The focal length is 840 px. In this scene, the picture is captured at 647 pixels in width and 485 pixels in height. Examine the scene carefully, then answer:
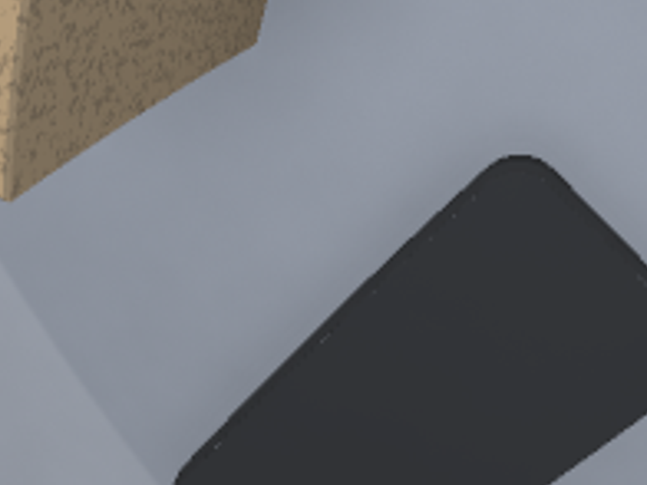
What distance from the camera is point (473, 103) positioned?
18.7 centimetres

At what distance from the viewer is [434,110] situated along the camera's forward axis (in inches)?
7.49

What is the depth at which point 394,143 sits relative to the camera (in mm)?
196

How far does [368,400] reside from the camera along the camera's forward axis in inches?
8.56

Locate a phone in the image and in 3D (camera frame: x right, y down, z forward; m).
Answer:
(443, 394), at (0.030, 0.039, 0.211)
